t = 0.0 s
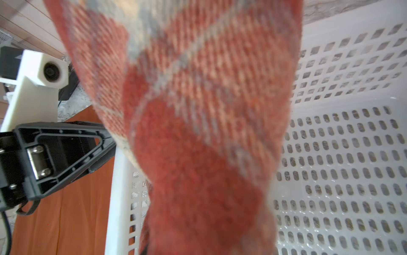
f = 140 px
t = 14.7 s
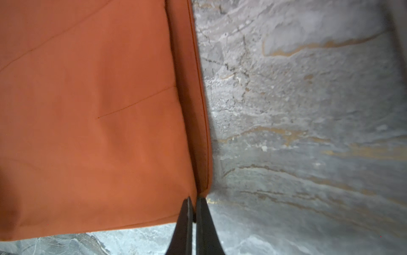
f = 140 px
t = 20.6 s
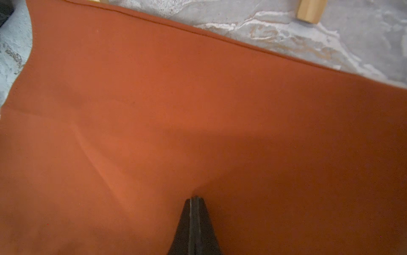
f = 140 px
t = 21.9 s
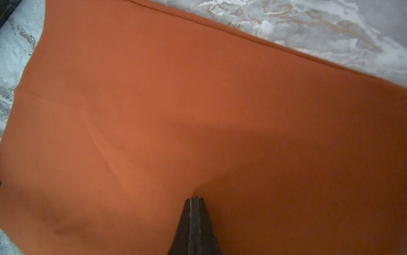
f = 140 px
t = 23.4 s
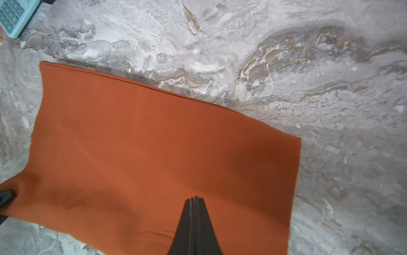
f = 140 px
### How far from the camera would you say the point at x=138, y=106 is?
The depth is 0.195 m.

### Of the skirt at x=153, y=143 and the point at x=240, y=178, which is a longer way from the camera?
Probably the skirt at x=153, y=143.

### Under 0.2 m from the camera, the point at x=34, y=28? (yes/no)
No

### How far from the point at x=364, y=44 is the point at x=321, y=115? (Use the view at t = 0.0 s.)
Approximately 0.091 m.

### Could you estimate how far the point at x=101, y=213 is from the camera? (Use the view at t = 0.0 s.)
Maybe 0.311 m.

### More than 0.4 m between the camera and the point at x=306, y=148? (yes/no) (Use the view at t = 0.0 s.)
No

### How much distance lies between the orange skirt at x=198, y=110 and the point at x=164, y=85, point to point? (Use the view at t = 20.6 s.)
Looks like 0.033 m.

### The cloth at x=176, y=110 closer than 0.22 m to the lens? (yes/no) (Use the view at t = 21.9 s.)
Yes

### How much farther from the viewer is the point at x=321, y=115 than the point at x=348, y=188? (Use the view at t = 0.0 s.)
Roughly 0.025 m farther from the camera.

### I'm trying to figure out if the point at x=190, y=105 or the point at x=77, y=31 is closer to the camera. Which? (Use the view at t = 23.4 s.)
the point at x=190, y=105

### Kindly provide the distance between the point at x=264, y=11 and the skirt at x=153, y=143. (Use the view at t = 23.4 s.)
Approximately 0.199 m.

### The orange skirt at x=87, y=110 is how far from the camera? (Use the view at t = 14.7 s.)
That's 0.129 m.

